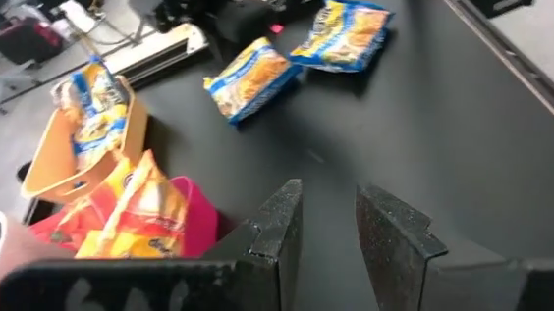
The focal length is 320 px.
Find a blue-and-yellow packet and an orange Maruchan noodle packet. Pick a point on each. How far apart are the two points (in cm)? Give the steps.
Blue-and-yellow packet: pixel (342, 44), depth ≈ 43.5 cm
Orange Maruchan noodle packet: pixel (141, 233), depth ≈ 26.7 cm
Gap in the image plane ≈ 28.2 cm
Depth gap = 43.5 − 26.7 = 16.8 cm
Total distance = √(gap in the image plane² + depth gap²) = √(28.2² + 16.8²) = 32.8 cm
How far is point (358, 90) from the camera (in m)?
0.426
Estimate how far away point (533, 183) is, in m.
0.285
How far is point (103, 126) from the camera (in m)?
0.507
